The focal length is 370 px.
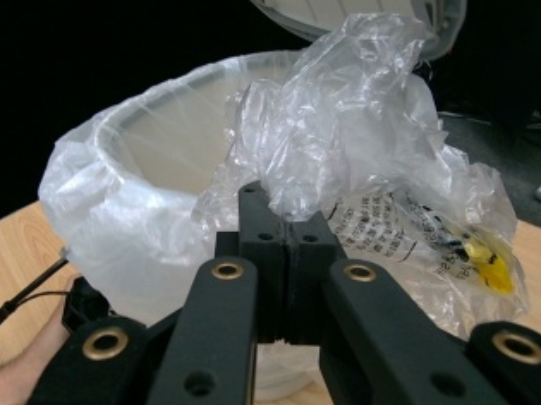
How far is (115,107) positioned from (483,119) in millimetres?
1976

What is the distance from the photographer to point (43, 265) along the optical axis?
0.485 meters

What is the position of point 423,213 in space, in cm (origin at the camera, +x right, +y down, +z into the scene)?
(4.8, 0.4, 12.3)

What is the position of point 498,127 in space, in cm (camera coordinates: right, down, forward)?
(103.9, -34.2, 178.0)

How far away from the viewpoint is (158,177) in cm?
29.5

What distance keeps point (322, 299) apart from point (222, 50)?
4.754 feet

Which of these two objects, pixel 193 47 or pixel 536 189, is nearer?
pixel 193 47

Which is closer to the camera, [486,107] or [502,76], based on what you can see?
[502,76]

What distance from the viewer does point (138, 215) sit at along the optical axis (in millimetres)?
164

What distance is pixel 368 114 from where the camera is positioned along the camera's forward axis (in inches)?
4.88

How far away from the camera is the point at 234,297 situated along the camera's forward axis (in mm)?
66

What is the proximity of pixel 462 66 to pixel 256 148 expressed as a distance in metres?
1.930

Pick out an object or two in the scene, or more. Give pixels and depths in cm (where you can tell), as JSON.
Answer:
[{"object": "crumpled clear plastic bag", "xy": [359, 141]}, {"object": "translucent bag", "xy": [109, 201], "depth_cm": 16.8}]

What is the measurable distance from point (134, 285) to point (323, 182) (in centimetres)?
10.7

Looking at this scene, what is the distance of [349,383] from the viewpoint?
2.78 inches

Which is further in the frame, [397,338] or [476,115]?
[476,115]

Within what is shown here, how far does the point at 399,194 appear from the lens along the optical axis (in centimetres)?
12.5

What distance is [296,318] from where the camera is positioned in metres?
0.083
